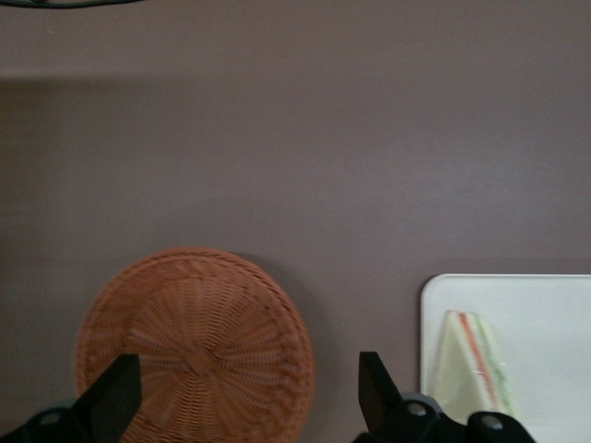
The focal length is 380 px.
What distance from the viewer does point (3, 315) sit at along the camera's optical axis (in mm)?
517

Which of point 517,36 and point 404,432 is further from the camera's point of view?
point 517,36

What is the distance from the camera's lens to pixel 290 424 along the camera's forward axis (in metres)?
0.433

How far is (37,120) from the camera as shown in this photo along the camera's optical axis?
1.741 ft

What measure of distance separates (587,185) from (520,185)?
8.4 cm

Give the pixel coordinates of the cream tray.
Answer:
(558,321)

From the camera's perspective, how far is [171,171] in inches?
20.18

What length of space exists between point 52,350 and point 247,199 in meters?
0.339

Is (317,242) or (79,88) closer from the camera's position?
(317,242)

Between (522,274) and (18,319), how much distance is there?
678 mm

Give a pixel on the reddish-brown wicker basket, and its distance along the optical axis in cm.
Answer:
[196, 351], 48.7 cm

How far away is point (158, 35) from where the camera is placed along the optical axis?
525 mm

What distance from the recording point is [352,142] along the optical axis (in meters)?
0.497

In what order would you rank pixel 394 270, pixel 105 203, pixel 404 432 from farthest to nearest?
pixel 105 203, pixel 394 270, pixel 404 432

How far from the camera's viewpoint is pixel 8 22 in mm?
542

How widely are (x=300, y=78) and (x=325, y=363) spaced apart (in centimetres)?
38.0

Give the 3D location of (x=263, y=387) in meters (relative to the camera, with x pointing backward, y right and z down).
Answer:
(-0.475, -0.041, 0.213)

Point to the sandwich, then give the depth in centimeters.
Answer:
(468,365), 45.0 centimeters

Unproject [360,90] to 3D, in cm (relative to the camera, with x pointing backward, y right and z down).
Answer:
(-50.1, 8.7, -17.5)

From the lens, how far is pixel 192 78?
1.699 feet
